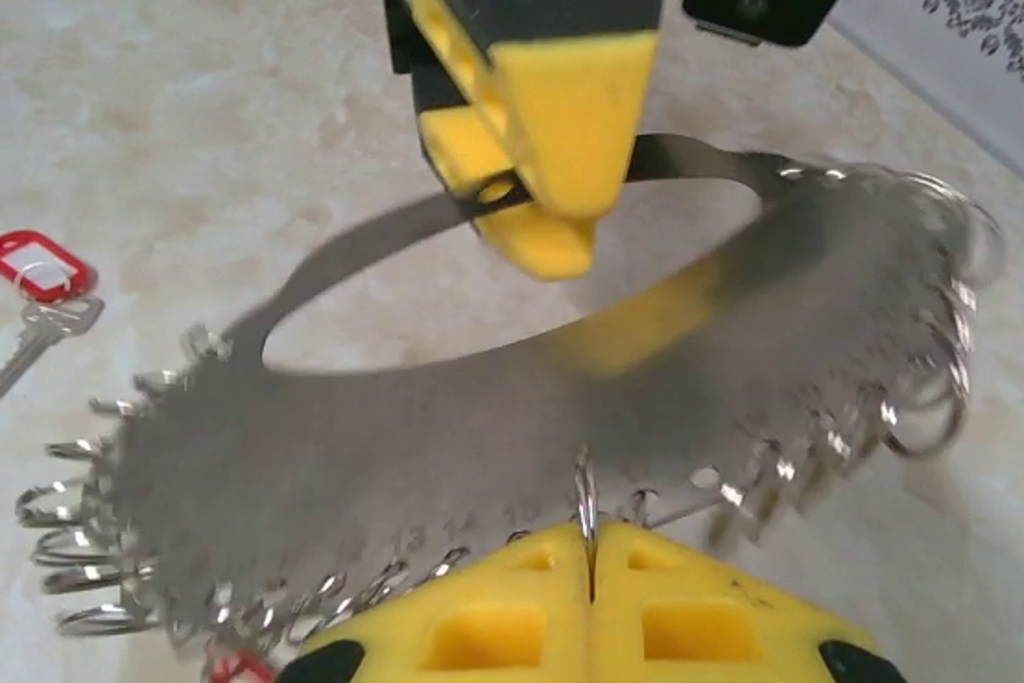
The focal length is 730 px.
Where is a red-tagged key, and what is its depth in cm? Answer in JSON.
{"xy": [47, 272], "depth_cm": 29.4}
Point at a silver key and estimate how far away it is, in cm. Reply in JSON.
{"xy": [67, 318], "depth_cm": 28.4}
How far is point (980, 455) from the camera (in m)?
0.329
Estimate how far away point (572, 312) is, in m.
0.338
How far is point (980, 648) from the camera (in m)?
0.268
